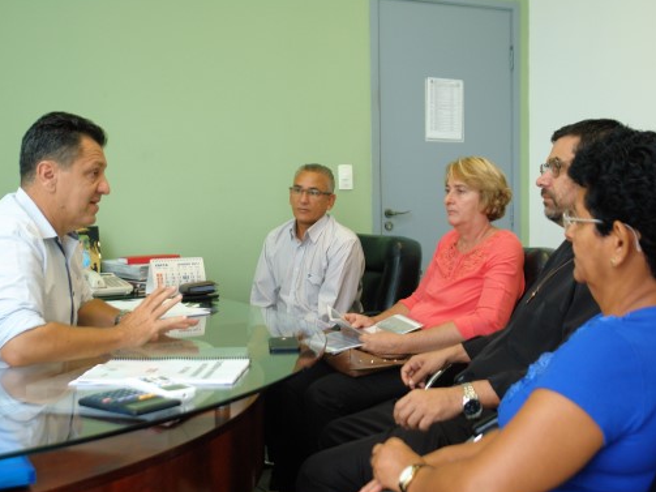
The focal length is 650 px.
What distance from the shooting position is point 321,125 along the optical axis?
152 inches

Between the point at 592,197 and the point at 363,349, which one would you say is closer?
the point at 592,197

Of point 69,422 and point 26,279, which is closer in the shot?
point 69,422

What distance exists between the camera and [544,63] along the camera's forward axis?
14.0ft

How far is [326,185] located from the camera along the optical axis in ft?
10.5

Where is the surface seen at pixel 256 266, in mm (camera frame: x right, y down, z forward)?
(-410, 119, 3706)

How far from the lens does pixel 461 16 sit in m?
4.18

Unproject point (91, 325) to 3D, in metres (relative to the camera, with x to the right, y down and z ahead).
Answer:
(-0.77, 0.26, 2.12)

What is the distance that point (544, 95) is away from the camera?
4265 mm

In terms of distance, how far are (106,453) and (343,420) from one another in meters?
0.91

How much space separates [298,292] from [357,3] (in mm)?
1845

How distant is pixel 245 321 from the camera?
2.18m

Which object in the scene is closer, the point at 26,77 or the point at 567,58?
the point at 26,77

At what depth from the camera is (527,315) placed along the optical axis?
1766mm

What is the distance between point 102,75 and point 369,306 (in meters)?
1.83

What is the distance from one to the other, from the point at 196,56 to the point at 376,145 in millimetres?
1188

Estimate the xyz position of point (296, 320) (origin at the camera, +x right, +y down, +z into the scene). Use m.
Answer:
(-0.11, 0.25, 2.21)

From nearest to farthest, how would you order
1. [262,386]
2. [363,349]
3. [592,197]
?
[592,197]
[262,386]
[363,349]

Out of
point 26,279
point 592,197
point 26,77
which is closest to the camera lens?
point 592,197

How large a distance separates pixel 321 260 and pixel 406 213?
1.15 metres

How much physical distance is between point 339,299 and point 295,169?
1.04 meters

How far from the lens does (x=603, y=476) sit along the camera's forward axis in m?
1.02

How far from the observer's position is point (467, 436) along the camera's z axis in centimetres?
174
